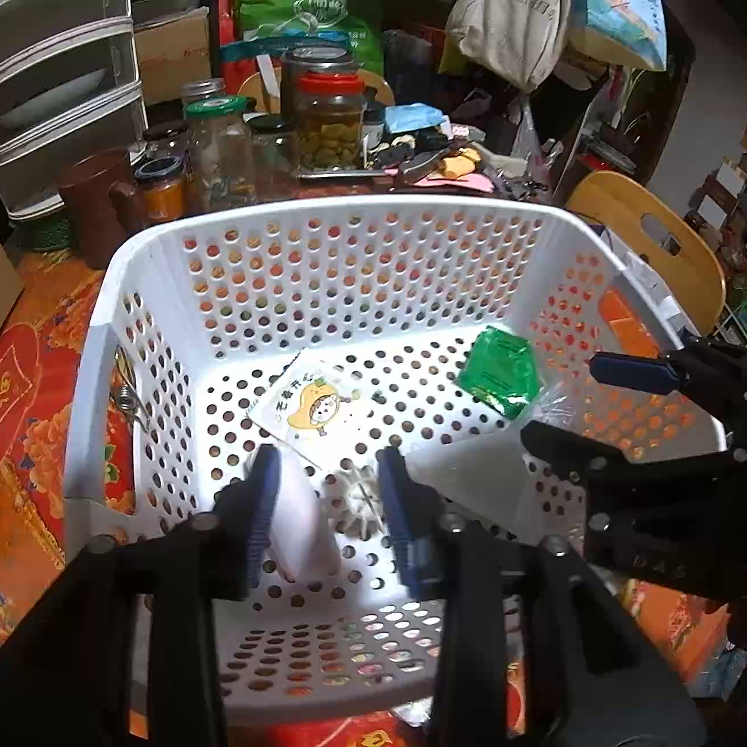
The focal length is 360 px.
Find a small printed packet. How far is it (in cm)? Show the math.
Position in the image: (316, 405)
Opposite edges: (281, 375), (346, 438)
Apparent size = √((346 − 281)² + (438 − 375)²) = 91 px
Physical size ≈ 6.2 cm
Distance = focal length × physical size ÷ apparent size = 360 × 6.2 ÷ 91 = 24.5 cm
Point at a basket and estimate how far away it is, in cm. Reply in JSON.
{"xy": [393, 284], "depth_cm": 22.8}
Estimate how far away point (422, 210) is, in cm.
18.7
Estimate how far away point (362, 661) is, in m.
0.089
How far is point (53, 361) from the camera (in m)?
0.255
